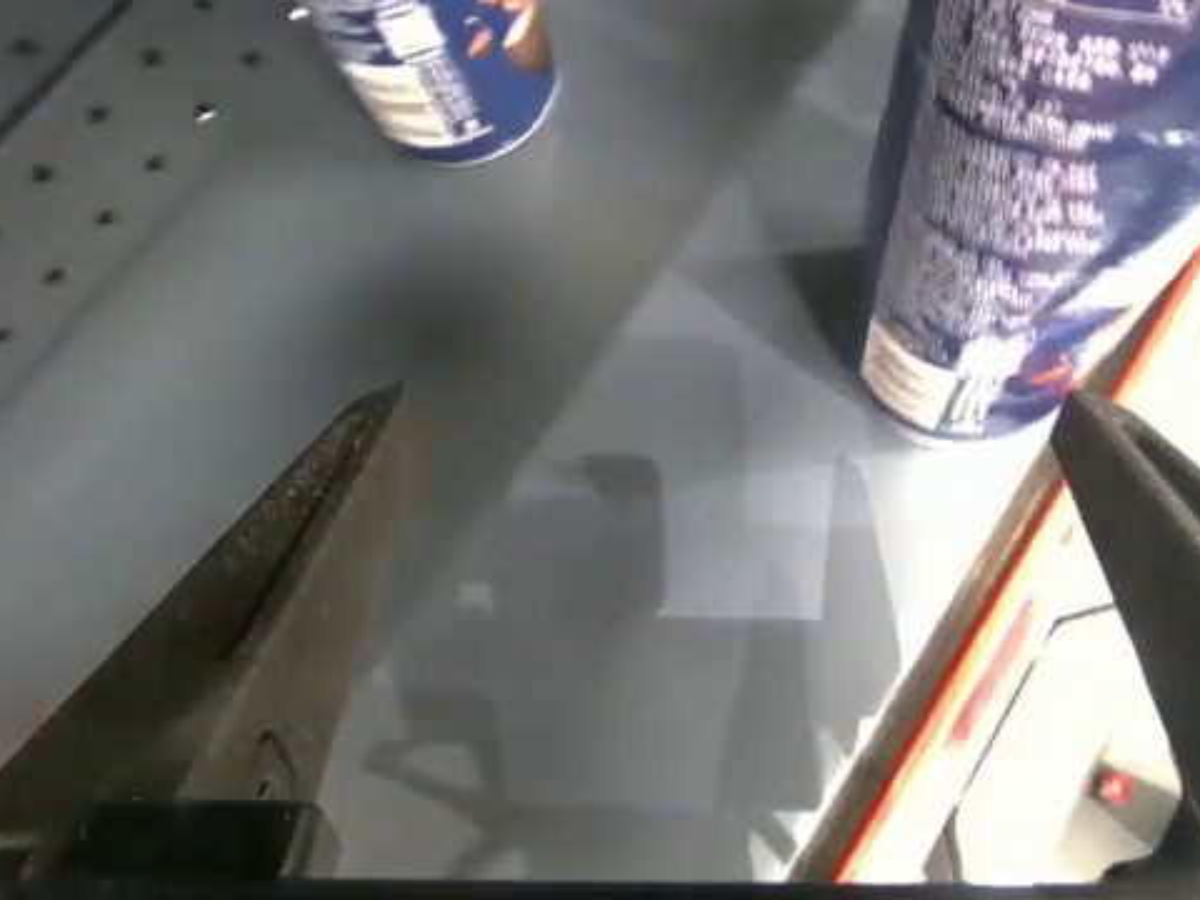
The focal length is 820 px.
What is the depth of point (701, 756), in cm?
20.7
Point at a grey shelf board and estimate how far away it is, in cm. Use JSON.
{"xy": [686, 551], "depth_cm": 22.4}
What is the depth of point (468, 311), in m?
0.255
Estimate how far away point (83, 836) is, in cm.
6.1
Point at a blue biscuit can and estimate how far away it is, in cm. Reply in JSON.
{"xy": [448, 66], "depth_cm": 23.2}
